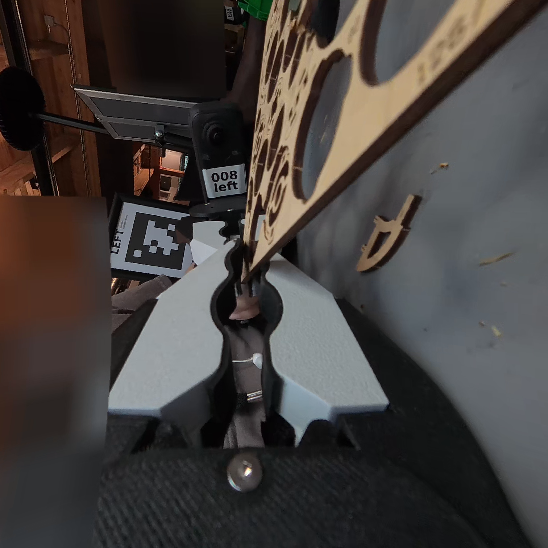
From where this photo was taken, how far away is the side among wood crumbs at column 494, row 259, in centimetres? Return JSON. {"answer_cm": 6.8}
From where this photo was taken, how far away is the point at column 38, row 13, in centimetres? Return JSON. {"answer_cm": 353.8}
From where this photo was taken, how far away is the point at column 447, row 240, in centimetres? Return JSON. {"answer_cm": 8.2}
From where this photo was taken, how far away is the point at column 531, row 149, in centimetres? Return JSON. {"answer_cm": 6.4}
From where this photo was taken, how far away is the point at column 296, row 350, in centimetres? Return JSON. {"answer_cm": 7.9}
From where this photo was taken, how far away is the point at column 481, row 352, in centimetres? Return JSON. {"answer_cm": 6.8}
